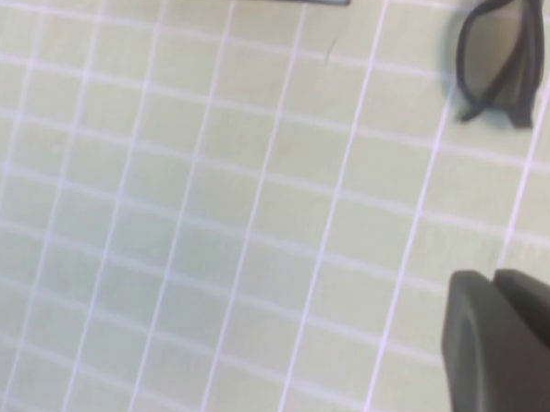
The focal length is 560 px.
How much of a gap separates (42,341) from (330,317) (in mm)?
206

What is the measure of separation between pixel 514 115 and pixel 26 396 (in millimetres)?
367

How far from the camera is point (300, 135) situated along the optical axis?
34.9 cm

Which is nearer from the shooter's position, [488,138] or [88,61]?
[488,138]

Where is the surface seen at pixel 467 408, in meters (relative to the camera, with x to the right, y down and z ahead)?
(0.036, 0.038, 0.104)

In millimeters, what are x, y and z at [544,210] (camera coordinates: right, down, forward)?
(145, 2, 303)

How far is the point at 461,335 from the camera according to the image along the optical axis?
0.108 m

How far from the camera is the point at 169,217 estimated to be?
0.370 m

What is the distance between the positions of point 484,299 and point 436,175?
0.231 meters

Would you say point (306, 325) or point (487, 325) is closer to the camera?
point (487, 325)

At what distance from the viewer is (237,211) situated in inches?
14.14

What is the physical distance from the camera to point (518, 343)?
8.5cm

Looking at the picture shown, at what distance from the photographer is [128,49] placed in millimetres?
378

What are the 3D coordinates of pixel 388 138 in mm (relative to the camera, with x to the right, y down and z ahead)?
(67, -40, 331)

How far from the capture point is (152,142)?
1.220ft

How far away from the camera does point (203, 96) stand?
0.361 metres

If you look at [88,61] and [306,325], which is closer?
[306,325]

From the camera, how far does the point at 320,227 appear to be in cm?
34.2

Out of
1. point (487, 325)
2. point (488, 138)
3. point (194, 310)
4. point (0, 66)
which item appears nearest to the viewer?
point (487, 325)

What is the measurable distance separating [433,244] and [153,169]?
0.602 feet

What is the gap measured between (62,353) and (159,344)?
0.247ft

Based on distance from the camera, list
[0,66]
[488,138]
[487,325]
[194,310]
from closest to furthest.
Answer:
[487,325] → [488,138] → [194,310] → [0,66]

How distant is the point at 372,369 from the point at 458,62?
182 mm
